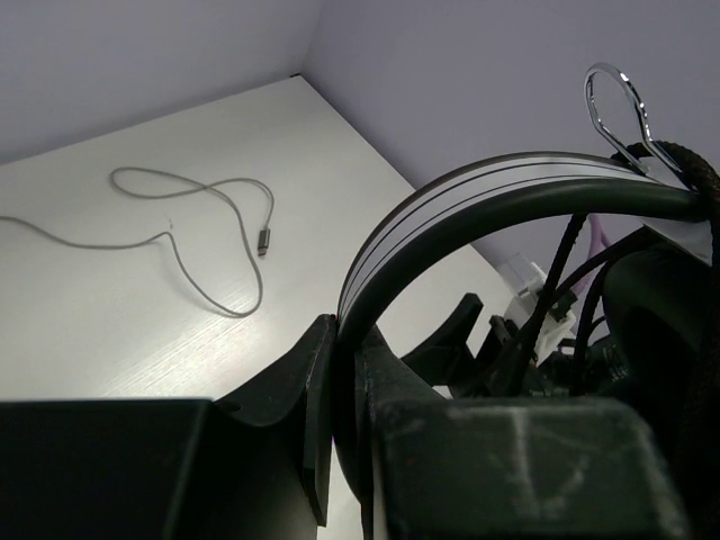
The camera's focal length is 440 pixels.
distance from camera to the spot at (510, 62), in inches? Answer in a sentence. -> The estimated depth of the spot at (510, 62) from the camera is 27.3in.
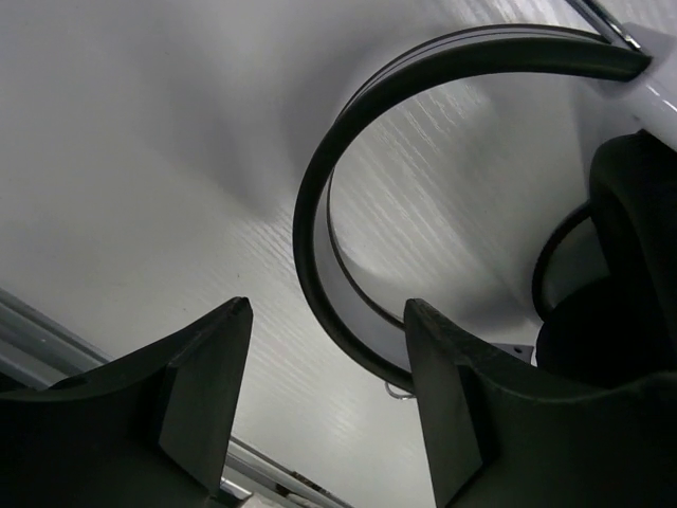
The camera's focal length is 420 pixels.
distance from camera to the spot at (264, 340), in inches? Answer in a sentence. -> The estimated depth of the spot at (264, 340) from the camera is 8.4in.
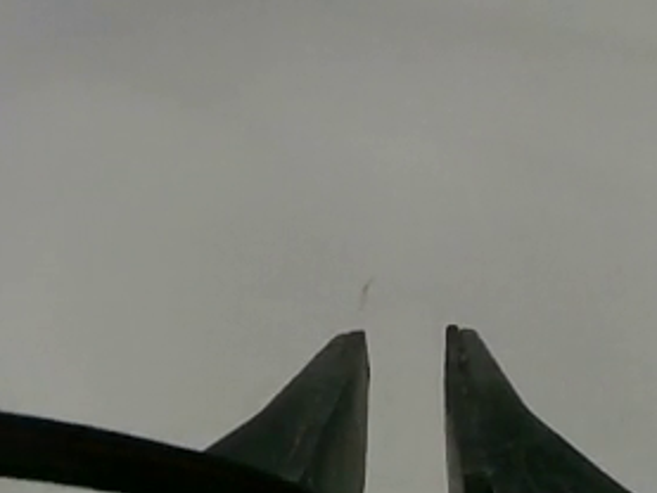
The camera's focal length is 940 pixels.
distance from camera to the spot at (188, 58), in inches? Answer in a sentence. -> The estimated depth of the spot at (188, 58) from the camera is 21.2in.
